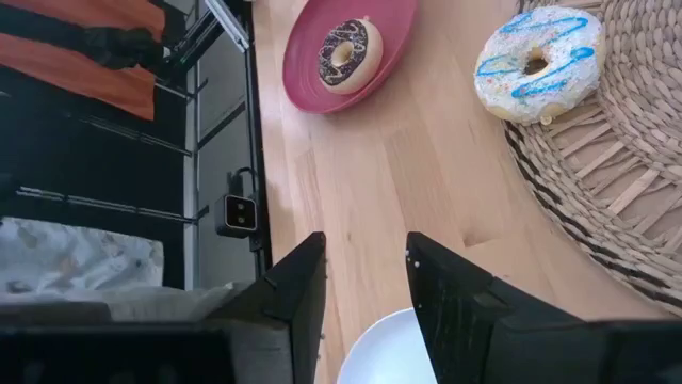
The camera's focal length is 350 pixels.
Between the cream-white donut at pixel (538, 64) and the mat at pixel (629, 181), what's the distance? 10 centimeters
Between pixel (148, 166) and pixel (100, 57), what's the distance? 150 centimeters
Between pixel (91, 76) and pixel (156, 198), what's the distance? 71 centimeters
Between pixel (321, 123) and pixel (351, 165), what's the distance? 8 centimeters
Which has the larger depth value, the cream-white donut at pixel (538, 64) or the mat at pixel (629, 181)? the cream-white donut
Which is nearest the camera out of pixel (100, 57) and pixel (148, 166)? pixel (100, 57)
